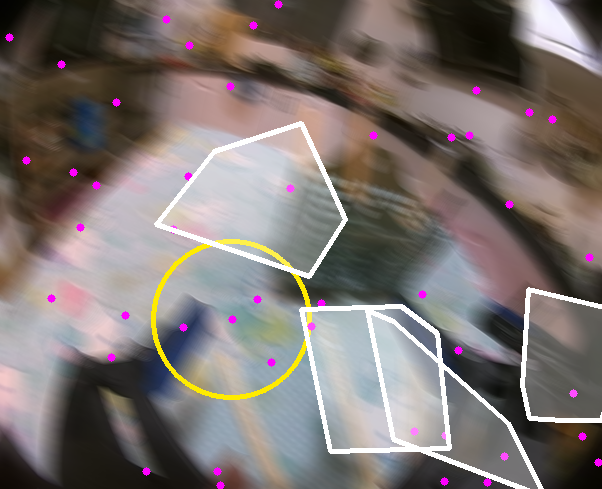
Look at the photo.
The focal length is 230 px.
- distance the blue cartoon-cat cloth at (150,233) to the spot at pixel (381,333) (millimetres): 303
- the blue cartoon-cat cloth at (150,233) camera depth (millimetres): 243
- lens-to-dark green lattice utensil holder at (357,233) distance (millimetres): 207
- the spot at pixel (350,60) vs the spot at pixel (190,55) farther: spot at pixel (350,60)
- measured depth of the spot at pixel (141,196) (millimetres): 287
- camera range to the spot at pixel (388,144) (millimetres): 965
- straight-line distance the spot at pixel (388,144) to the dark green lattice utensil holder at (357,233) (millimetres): 947
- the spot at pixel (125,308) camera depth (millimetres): 165
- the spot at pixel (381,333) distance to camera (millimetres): 244
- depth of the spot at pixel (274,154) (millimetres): 560
